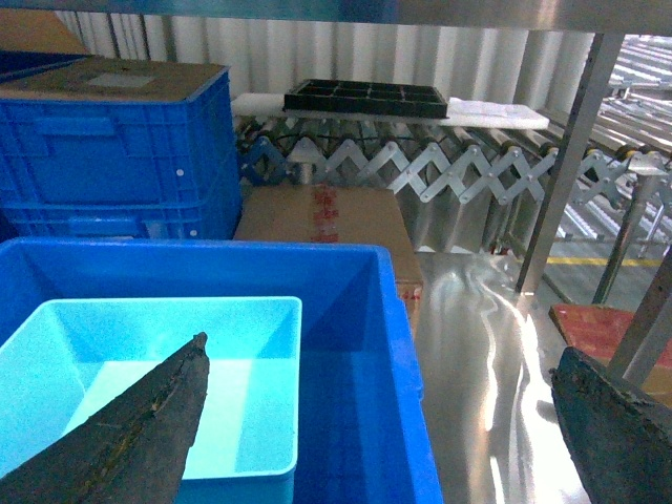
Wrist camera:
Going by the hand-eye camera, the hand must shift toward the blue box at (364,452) down.
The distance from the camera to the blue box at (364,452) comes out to 463mm.
